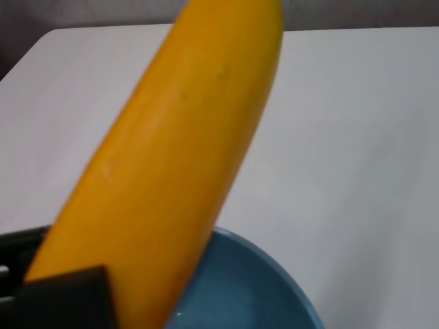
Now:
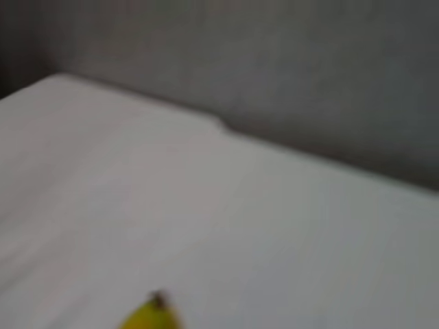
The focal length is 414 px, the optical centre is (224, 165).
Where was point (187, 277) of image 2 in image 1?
[258, 213]
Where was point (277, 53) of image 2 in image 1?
out of view
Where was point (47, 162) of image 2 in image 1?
[76, 124]
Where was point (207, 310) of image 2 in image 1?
[291, 246]
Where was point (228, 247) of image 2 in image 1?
[294, 165]
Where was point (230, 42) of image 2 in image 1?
out of view
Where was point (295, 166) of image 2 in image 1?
[350, 40]
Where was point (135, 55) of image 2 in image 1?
out of view
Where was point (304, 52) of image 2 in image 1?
out of view
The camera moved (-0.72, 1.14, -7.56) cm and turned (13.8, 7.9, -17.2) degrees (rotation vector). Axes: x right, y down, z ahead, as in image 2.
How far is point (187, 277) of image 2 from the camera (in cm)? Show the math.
Match in image 1: (258, 213)
Lens distortion: small
Without the rotation = (258, 213) rotated by (-13.8, -7.9, 17.2) degrees = (169, 318)
Disparity in y = 318 - 277 = 41 px
Pixels from centre = 318 - 165 = 153 px
Depth = (focal length * move down - pixels from centre * move ahead) / disparity = (414 * 1.14 - 153 * (-7.56)) / 41 = (471.96 - (-1156.68)) / 41 = 1628.64 / 41 = 39.7 cm
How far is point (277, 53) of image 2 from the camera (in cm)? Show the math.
Match in image 1: out of view, so can't triangulate
Depth ~ 54.9 cm
